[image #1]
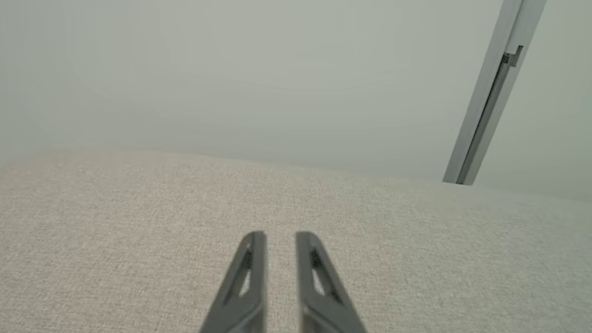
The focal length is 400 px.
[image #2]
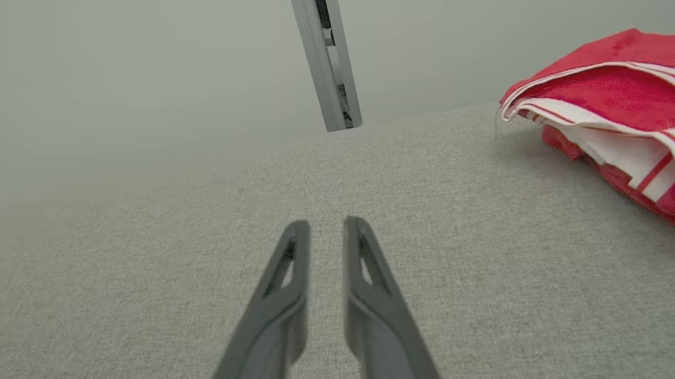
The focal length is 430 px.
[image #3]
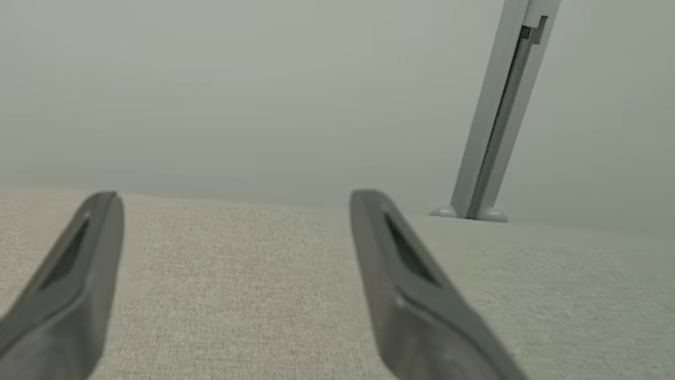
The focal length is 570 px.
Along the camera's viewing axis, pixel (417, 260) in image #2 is twenty-five centimetres out.
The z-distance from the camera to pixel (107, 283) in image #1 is twenty-five centimetres.
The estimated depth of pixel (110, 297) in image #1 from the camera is twenty-four centimetres.
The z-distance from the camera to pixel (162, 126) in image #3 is sixty-eight centimetres.
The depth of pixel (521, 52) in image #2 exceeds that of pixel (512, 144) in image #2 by thirty-two centimetres.
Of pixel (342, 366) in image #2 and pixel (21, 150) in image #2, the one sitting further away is pixel (21, 150) in image #2.
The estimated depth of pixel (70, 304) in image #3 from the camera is eight centimetres.
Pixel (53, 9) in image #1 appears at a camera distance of sixty-one centimetres.
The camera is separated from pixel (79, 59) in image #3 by sixty-two centimetres.
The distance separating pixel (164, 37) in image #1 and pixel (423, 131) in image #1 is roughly forty-seven centimetres.
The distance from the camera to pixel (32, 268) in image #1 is twenty-six centimetres.
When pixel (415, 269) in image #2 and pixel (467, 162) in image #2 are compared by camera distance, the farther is pixel (467, 162) in image #2.
